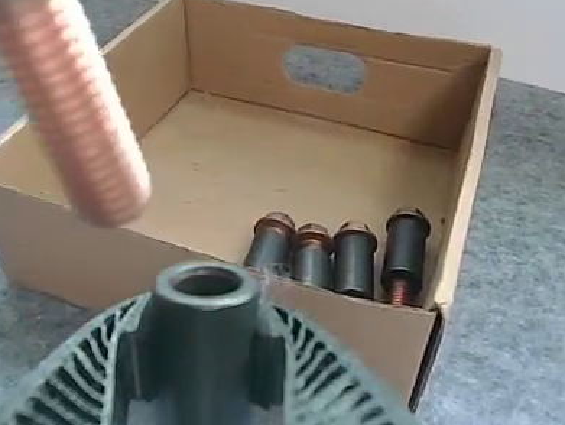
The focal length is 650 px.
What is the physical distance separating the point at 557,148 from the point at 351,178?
0.120m

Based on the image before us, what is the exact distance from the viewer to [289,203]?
1.109 ft

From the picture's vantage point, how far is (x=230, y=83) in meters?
0.400

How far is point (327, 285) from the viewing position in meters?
0.277

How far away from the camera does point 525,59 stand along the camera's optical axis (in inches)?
16.26

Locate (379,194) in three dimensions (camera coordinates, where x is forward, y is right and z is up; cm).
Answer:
(34.3, 5.1, 1.0)

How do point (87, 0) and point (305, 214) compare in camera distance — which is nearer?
point (305, 214)

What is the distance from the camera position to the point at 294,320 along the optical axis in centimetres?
11.6

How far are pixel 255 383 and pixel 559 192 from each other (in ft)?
0.882

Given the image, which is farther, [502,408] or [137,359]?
[502,408]

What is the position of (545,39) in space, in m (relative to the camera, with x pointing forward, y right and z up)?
(0.400, 0.162, 0.106)

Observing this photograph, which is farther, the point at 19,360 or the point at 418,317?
the point at 19,360

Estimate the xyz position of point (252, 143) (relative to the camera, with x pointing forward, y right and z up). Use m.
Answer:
(0.374, -0.018, 0.040)

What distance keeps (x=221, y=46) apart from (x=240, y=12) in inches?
1.11

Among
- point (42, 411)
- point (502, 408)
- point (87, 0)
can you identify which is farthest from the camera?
point (87, 0)

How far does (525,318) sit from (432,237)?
2.30 inches

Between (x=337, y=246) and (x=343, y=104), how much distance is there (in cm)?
11.7

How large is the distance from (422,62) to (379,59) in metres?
0.024

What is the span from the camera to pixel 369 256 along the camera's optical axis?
28.5 cm

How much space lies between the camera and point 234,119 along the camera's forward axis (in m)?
0.392

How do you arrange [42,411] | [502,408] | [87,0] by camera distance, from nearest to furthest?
[42,411] < [502,408] < [87,0]

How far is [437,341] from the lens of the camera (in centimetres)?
21.5

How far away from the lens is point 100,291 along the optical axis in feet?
0.870
